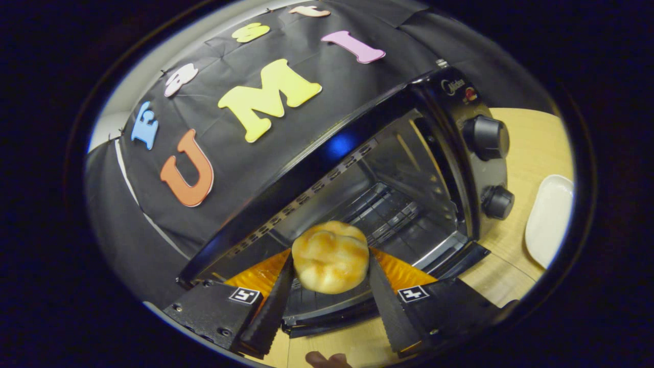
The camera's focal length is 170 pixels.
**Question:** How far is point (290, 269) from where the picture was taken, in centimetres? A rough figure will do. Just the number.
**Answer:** 11

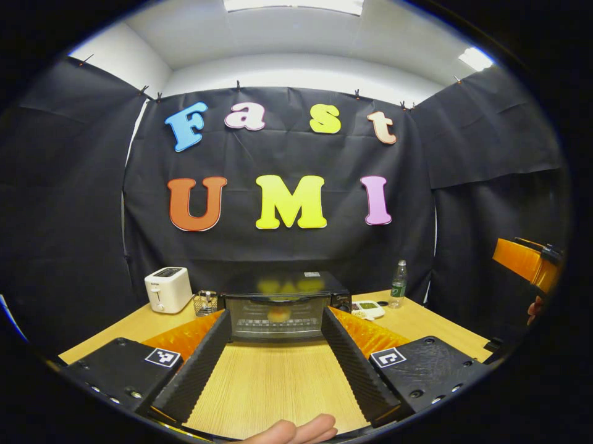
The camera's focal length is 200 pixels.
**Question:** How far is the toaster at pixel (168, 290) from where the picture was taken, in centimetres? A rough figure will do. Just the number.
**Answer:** 51

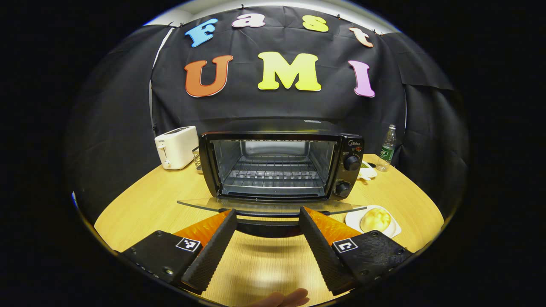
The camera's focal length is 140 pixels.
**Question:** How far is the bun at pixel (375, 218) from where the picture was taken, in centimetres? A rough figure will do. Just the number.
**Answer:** 18

